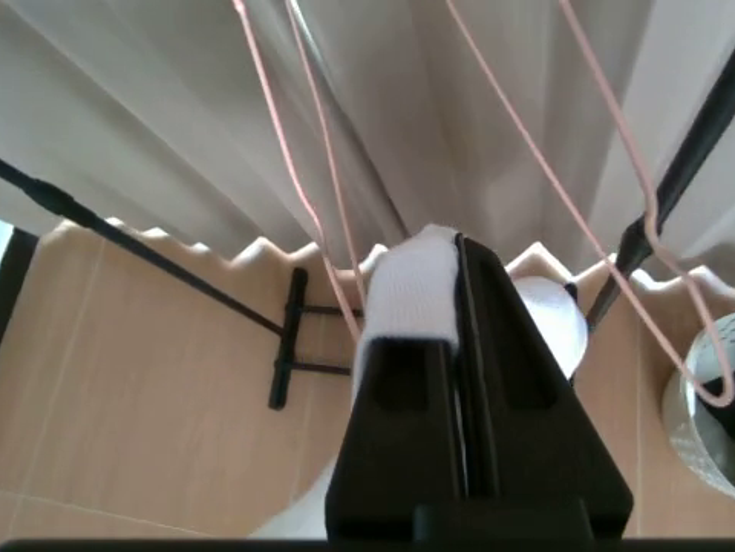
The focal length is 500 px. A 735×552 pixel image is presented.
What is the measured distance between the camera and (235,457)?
1387 millimetres

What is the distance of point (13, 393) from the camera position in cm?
166.3

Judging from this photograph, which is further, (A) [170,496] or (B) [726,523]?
(A) [170,496]

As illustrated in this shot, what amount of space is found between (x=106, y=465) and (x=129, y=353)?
32.7cm

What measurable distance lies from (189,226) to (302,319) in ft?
1.32

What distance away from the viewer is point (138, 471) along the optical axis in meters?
1.45

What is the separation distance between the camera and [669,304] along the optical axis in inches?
47.44

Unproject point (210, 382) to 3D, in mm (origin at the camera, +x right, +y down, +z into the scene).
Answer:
(-454, 311, 1489)

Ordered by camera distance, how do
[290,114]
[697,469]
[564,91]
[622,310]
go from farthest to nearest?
[622,310], [697,469], [290,114], [564,91]

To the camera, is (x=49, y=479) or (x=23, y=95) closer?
(x=23, y=95)

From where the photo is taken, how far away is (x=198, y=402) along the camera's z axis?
1.48 m

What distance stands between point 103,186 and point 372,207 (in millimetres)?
649

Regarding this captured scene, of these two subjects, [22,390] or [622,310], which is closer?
[622,310]

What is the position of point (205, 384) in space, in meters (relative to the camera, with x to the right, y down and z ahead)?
(-0.468, 0.316, 1.491)

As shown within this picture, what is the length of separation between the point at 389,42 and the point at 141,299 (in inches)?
52.83

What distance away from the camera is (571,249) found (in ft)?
3.56

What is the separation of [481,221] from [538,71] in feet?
1.45

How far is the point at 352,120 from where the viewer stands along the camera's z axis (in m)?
0.75

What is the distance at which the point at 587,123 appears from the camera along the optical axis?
26.07 inches

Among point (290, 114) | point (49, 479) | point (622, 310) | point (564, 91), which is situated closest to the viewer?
point (564, 91)

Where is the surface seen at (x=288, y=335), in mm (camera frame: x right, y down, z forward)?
(-220, 168, 1436)

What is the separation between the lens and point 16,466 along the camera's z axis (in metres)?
1.56

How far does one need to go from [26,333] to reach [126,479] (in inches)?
25.88
